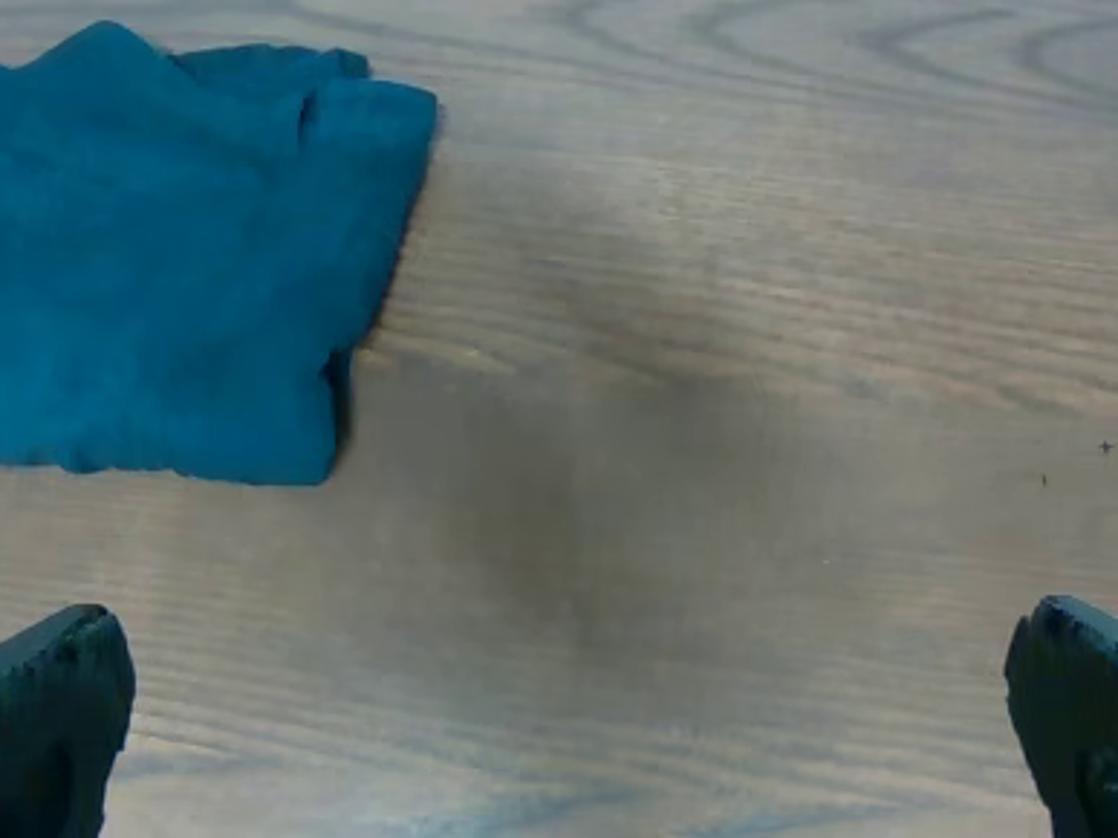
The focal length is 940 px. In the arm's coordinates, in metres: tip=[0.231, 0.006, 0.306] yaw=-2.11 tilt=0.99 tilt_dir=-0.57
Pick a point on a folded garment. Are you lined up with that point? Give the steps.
Folded garment: at (119, 275)
Going straight down, the gripper lands at: (530, 817)
Gap right in the picture ≈ -0.196 m
Gap up in the picture ≈ 0.217 m
Picture right, in the arm's axes = (cos(yaw), sin(yaw)) = (cos(-2.11), sin(-2.11)) = (-0.513, -0.858)
Picture up, in the arm's axes = (-sin(yaw), cos(yaw)) = (0.858, -0.513)
Move = gap right × picture right + gap up × picture up = -0.196 × (-0.513, -0.858) + 0.217 × (0.858, -0.513) = (0.287, 0.057) m
Target = tip + move = (0.231, 0.006) + (0.287, 0.057) = (0.518, 0.063) m
Length of the move = √(0.287² + 0.057²) = 0.293 m
Lined up (within 0.02 m)? 0.293 ≥ 0.02, so no
